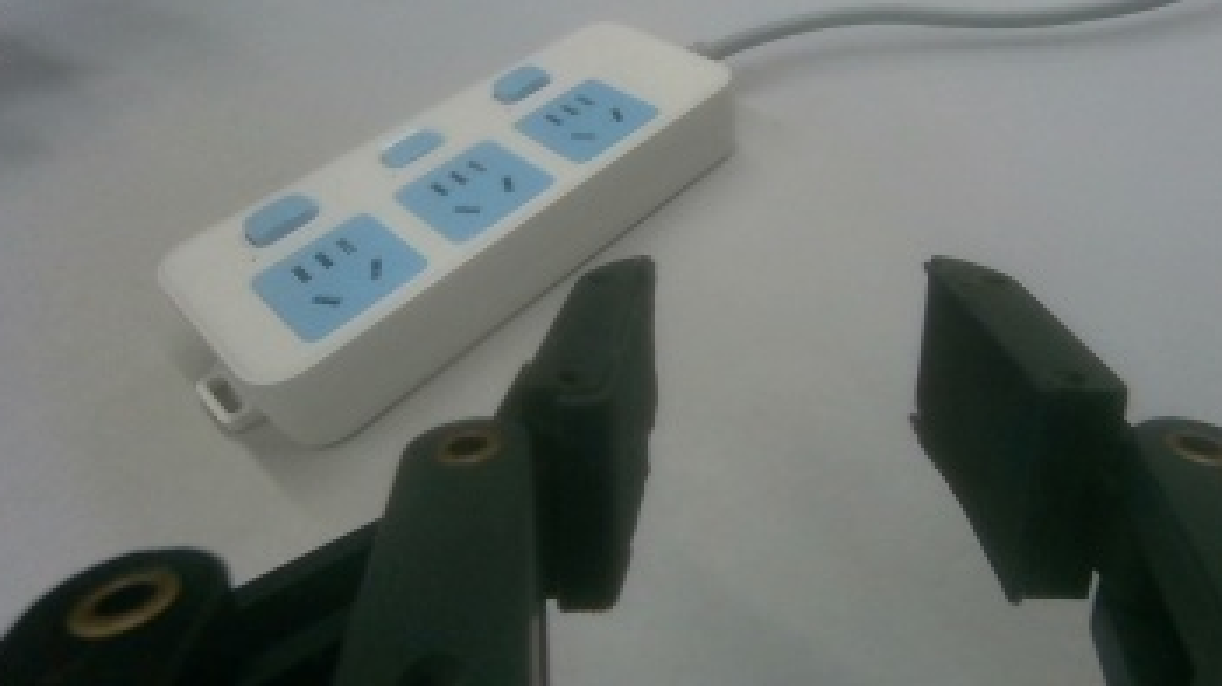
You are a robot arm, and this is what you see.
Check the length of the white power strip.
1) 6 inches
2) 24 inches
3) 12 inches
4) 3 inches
1) 6 inches
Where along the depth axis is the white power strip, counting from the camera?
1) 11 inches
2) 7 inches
2) 7 inches
